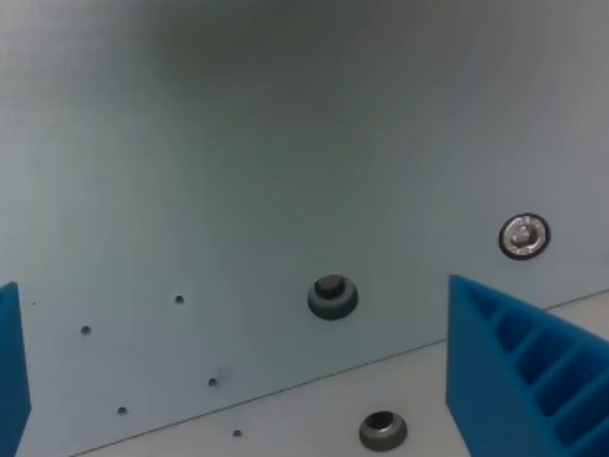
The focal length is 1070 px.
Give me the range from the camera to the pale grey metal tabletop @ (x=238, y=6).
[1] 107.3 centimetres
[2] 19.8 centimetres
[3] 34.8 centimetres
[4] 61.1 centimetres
3
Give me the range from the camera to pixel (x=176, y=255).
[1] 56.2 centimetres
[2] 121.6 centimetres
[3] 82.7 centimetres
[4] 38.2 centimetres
4
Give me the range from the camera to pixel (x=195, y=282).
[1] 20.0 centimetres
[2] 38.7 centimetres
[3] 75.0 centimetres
2
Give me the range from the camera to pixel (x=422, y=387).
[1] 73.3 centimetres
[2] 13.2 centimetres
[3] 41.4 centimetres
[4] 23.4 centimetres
3
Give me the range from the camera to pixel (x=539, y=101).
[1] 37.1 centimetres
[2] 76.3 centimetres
1
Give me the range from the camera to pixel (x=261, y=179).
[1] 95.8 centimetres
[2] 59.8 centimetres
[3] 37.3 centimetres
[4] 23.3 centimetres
3
